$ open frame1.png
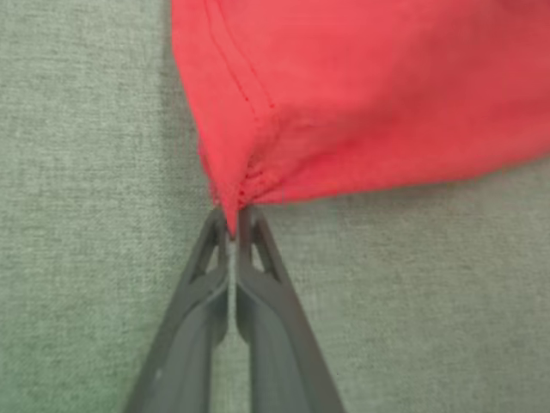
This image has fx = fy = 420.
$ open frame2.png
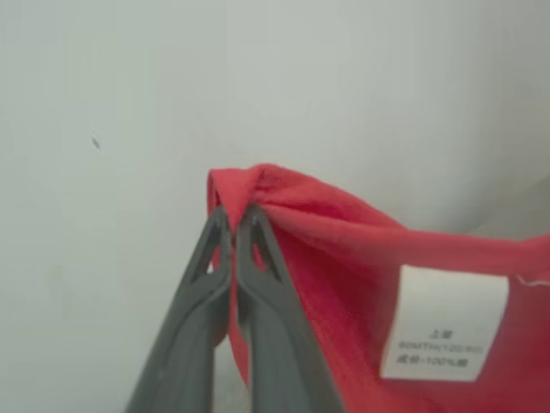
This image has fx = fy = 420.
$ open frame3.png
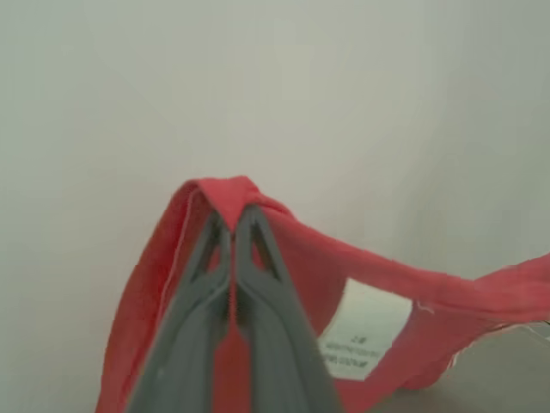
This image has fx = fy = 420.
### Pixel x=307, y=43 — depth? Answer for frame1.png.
about 14 cm

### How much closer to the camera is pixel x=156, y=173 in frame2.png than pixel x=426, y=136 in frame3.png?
17 cm

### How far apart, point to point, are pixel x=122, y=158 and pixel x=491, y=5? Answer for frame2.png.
about 56 cm

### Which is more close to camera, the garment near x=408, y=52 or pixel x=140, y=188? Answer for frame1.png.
pixel x=140, y=188

